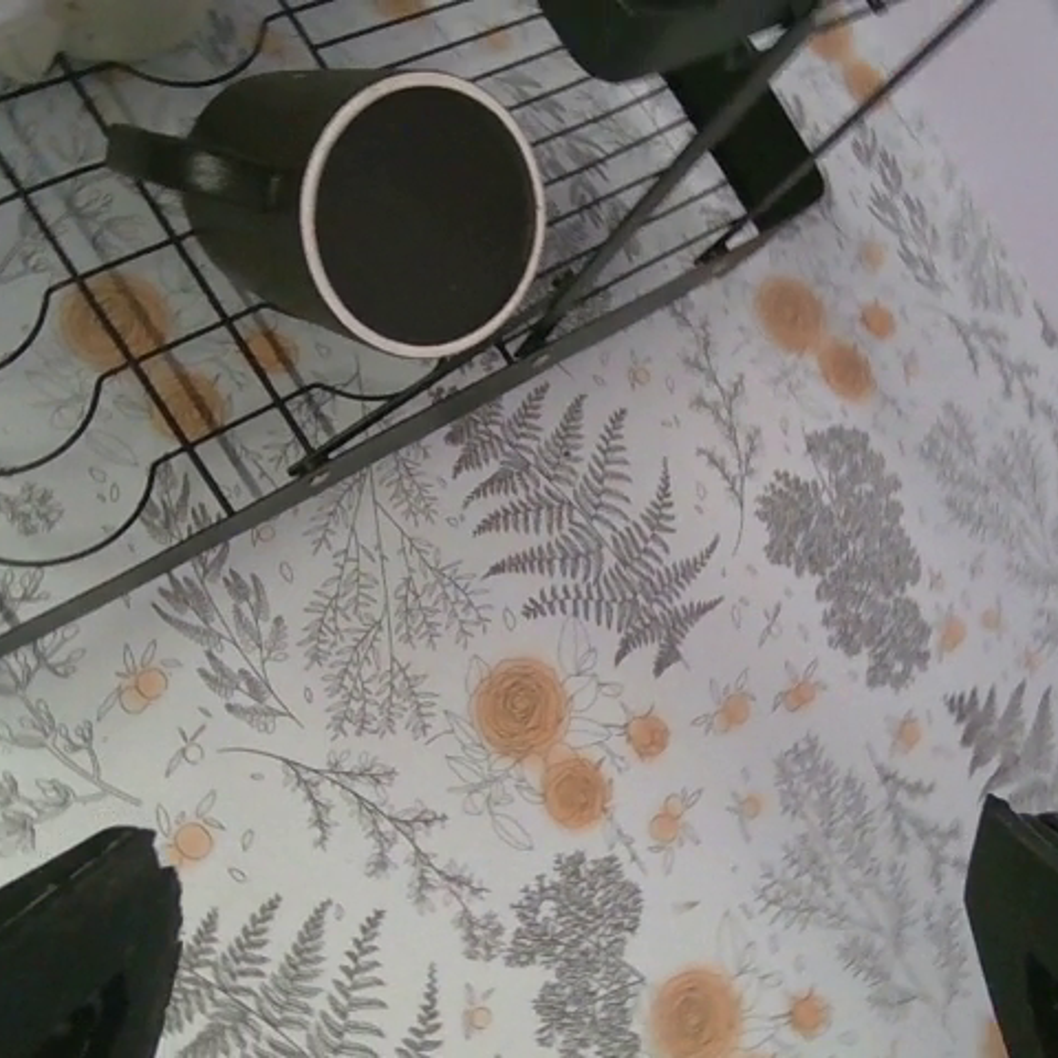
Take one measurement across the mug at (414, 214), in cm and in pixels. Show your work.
True size ~ 11.0 cm
Edges: (188, 214), (543, 214)
Size in the image = 543 - 188 = 355 px
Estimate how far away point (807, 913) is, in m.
0.41
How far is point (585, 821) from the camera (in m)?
0.38
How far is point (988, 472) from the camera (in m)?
0.50
